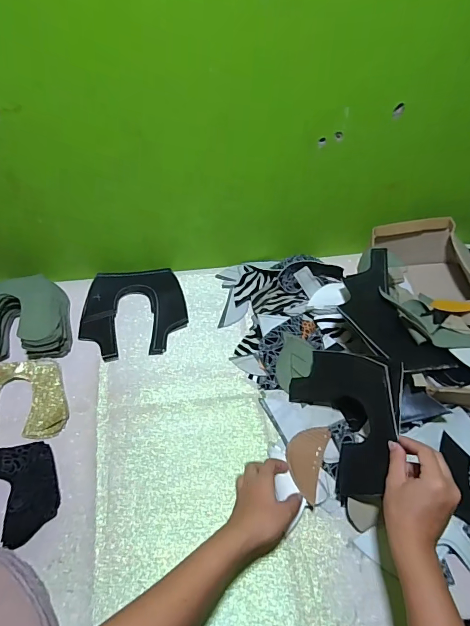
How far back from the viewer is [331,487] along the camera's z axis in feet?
1.857

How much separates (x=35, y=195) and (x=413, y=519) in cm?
67.2

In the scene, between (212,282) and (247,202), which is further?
(212,282)

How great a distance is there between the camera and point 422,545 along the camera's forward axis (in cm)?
39.3

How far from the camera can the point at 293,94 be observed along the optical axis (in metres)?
0.570

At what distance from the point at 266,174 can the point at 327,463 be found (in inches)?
18.24

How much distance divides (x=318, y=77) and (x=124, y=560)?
2.320 feet

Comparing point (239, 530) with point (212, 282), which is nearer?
point (239, 530)

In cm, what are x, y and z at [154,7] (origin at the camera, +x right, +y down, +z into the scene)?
(-10.0, -38.2, 49.0)

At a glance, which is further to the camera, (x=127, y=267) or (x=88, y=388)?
(x=127, y=267)

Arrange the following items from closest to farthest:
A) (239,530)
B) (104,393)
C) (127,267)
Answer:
(239,530) → (104,393) → (127,267)

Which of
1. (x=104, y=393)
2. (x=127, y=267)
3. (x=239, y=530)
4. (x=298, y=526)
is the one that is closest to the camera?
(x=239, y=530)

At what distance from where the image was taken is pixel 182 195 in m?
0.676

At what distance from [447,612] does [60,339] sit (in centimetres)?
59.8

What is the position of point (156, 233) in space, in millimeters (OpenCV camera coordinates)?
(-145, -147, 723)

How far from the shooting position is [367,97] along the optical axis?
0.564 metres

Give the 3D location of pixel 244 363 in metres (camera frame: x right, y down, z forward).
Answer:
(0.016, 0.088, 0.677)

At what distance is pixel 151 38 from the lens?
513 millimetres

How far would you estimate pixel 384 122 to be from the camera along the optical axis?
0.591 m

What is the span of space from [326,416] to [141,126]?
52.3cm

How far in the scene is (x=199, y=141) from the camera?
616 mm

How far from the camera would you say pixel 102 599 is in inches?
19.13

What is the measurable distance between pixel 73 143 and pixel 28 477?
1.580 feet
